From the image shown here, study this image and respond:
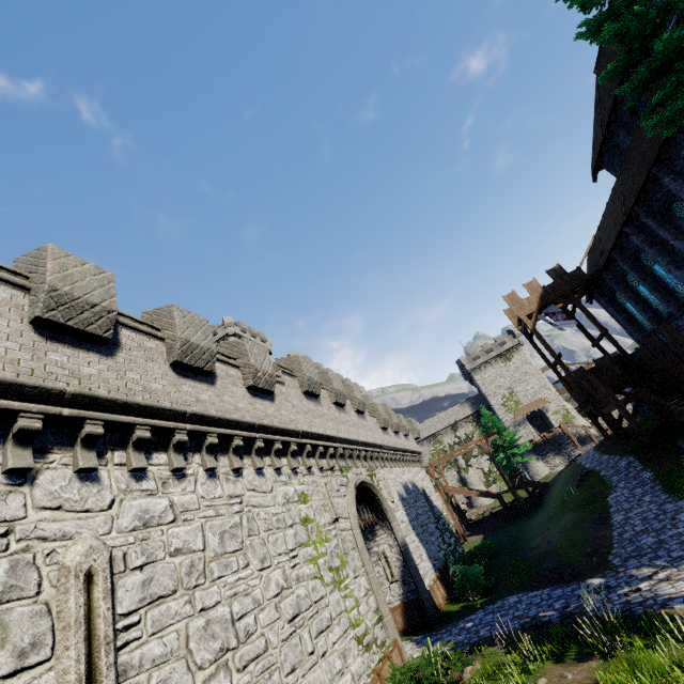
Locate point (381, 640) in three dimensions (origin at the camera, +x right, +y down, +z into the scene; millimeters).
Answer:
(1276, 9772, 11188)

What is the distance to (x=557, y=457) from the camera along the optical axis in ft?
172

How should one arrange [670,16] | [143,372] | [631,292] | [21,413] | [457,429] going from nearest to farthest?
[21,413] < [143,372] < [670,16] < [631,292] < [457,429]

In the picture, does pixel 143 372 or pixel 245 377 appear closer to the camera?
pixel 143 372

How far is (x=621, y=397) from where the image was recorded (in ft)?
172

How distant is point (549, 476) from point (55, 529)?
185 feet

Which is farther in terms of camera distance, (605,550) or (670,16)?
(670,16)

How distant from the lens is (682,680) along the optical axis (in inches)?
231

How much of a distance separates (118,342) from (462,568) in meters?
18.5

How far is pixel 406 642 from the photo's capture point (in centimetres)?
1461

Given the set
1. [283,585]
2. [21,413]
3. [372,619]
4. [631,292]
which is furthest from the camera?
[631,292]

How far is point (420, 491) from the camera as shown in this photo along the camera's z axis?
25797 mm

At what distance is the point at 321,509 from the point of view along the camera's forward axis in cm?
1230

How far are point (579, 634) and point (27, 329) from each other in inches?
588

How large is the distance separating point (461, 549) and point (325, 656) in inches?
875

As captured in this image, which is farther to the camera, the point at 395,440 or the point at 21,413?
the point at 395,440

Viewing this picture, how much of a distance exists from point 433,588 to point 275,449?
12.3 meters

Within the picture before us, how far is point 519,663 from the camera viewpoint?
9.34 metres

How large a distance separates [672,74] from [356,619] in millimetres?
18942

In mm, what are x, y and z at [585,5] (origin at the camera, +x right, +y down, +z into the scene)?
(8876, -12270, 12484)

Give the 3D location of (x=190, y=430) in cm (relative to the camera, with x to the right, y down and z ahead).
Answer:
(-370, 216, 838)

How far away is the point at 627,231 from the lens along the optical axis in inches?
854

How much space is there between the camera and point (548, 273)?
1131 inches
